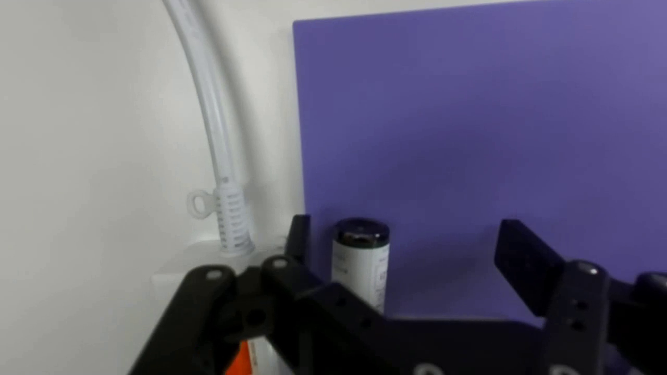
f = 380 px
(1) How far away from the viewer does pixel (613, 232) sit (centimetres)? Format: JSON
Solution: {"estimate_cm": 16.2}
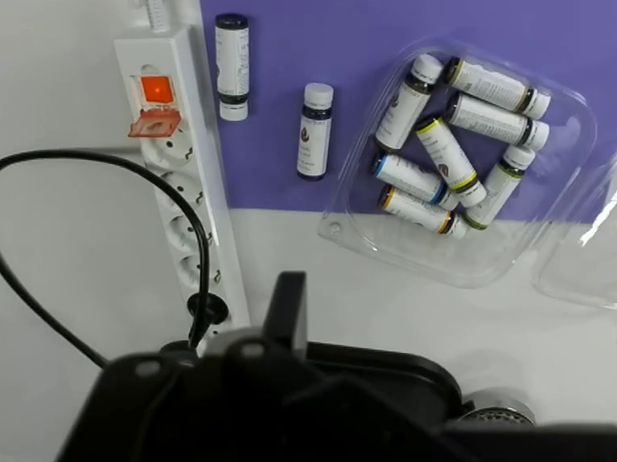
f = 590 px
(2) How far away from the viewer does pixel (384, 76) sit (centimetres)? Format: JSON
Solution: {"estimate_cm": 45.4}
